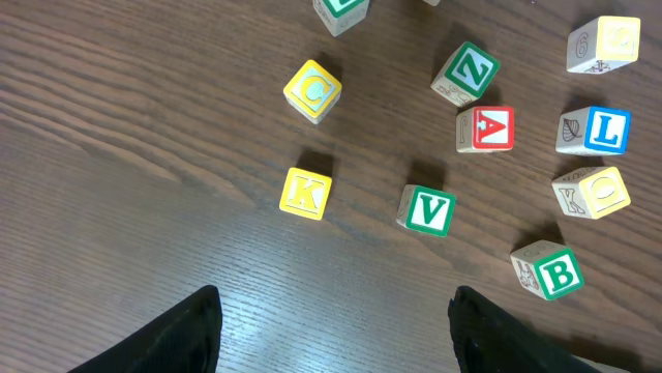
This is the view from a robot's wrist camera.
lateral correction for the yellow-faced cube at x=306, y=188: left: 1.8 cm
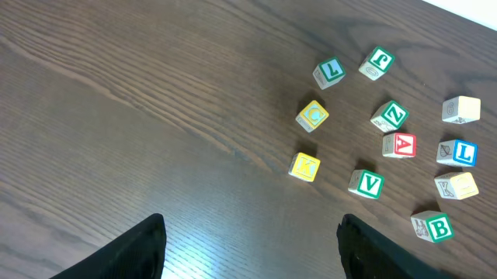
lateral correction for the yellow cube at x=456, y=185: right: 26.9 cm
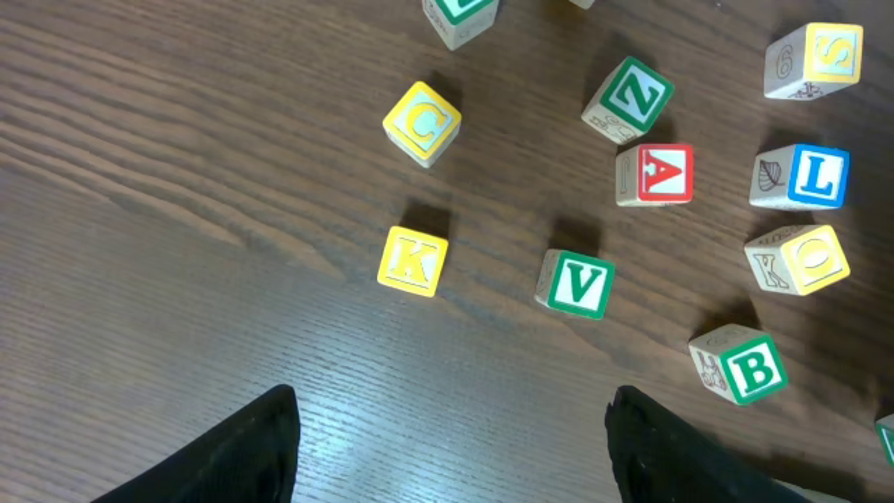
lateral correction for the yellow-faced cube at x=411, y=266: left: 1.9 cm
